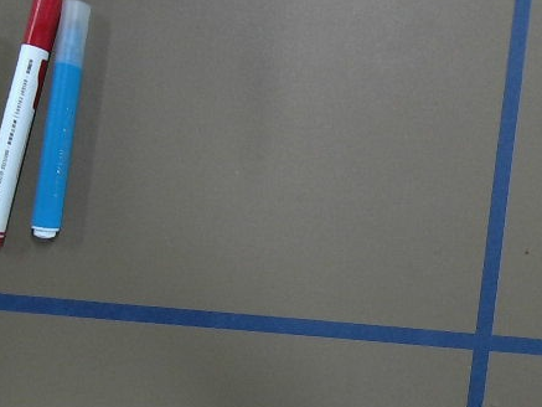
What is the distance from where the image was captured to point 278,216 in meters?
0.34

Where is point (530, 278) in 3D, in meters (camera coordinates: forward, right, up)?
(0.354, 0.159, -0.046)

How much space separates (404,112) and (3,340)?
10.73 inches

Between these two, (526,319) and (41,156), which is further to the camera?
(526,319)

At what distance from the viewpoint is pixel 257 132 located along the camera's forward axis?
0.34 metres

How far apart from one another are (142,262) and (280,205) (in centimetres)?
8.9

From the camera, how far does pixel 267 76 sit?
13.42 inches

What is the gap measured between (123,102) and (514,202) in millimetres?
242

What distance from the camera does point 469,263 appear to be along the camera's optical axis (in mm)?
350

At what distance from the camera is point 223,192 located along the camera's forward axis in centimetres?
33.8

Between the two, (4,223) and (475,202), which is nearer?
(4,223)

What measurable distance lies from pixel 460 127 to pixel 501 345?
13.6cm

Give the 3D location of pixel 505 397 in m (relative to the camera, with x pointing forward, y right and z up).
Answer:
(0.352, 0.144, -0.120)

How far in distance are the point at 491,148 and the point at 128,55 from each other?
0.734 ft

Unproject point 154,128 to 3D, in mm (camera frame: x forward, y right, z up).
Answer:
(335, -68, 44)

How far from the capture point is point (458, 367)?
1.147 ft

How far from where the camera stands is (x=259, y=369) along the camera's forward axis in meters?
0.34

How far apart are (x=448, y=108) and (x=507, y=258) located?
98 mm

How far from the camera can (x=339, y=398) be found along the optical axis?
1.125ft

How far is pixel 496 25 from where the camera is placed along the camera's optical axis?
0.35m
